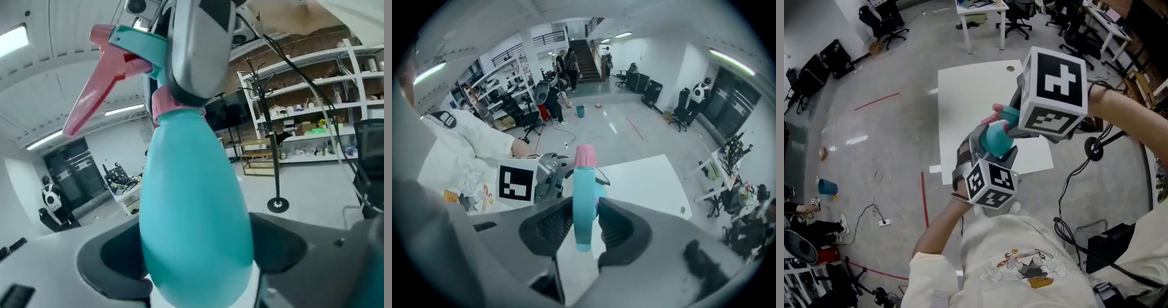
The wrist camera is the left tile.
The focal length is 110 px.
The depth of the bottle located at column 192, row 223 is 62 millimetres.
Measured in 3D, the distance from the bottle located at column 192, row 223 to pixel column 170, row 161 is 42 millimetres.
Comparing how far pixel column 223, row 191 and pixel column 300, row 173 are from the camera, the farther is pixel column 300, row 173.
